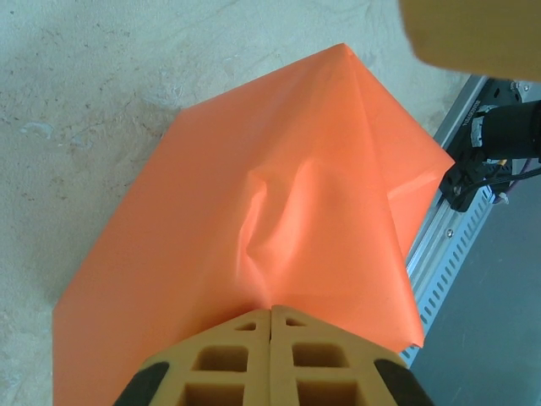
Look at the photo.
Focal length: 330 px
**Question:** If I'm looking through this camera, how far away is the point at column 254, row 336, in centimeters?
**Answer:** 7.4cm.

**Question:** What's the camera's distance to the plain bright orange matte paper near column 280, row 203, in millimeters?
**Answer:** That's 91mm.

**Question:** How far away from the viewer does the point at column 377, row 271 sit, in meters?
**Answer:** The point at column 377, row 271 sits about 0.098m away.

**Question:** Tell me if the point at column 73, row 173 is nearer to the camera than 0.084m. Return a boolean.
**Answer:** False

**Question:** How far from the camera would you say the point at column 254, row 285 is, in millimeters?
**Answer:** Its depth is about 90mm.

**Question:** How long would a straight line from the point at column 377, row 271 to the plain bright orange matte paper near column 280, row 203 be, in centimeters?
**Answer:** It comes to 3.6cm.

